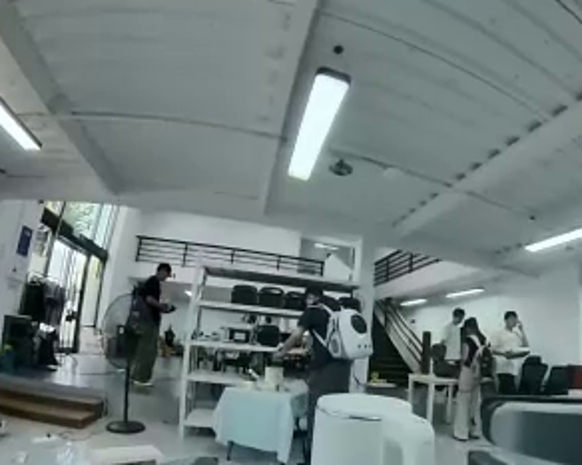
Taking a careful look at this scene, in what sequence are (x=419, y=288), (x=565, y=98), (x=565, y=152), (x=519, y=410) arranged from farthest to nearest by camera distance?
(x=419, y=288) > (x=565, y=152) > (x=565, y=98) > (x=519, y=410)

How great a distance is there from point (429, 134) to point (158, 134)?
2404 mm

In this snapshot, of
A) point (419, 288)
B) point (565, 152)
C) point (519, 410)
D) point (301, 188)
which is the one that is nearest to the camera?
point (519, 410)

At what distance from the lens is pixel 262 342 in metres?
3.107

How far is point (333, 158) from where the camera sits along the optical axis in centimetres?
296.6

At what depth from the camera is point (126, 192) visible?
3773 mm

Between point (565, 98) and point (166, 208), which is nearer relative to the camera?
point (565, 98)

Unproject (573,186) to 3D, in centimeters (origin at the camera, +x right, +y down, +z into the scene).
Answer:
(272.2, -65.1, 228.2)

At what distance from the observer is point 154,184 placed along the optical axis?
382.1cm

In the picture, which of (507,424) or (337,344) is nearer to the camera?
(507,424)

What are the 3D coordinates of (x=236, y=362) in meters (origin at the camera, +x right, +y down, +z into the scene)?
(-0.857, 1.847, 4.144)

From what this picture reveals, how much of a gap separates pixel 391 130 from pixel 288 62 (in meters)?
1.065

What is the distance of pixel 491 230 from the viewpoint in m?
3.553

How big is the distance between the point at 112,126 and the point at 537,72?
338.9 cm

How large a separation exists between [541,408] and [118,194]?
4.332 meters

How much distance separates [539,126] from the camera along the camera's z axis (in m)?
1.889

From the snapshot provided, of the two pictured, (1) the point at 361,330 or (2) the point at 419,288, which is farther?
(2) the point at 419,288

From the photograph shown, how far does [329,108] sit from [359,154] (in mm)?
1050

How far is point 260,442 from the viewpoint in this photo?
1992 mm

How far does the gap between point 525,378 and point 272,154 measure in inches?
191.17

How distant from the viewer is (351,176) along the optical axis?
10.537 ft

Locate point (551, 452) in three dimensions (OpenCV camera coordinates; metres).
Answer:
(0.131, 0.105, 0.089)

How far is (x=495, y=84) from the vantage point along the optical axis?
1742mm
